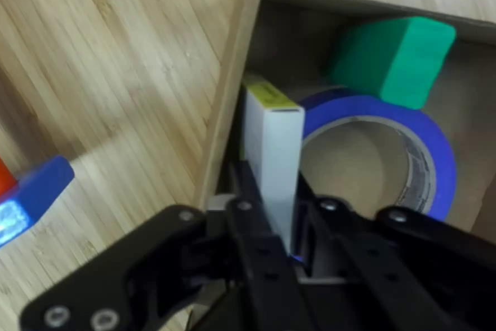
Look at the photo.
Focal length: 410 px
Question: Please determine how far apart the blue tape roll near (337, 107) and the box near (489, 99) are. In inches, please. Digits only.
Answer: 3.9

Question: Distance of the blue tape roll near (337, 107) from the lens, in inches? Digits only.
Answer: 8.1

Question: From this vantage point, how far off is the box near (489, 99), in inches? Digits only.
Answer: 9.1

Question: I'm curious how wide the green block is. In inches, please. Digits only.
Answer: 1.2

